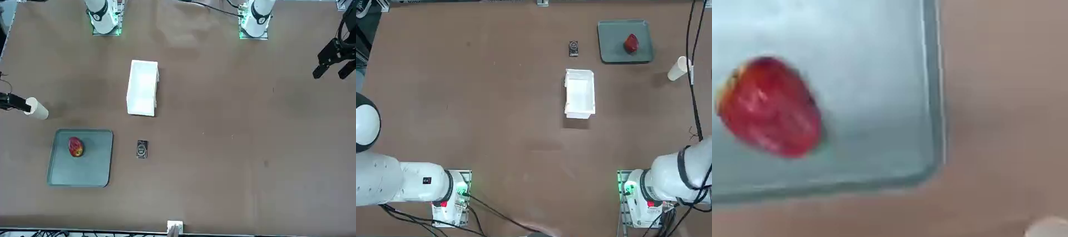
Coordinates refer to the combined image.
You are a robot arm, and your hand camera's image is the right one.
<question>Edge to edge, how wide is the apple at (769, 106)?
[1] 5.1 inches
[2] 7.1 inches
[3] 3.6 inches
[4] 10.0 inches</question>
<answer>3</answer>
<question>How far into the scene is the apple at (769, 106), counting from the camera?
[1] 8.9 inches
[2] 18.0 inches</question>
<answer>2</answer>
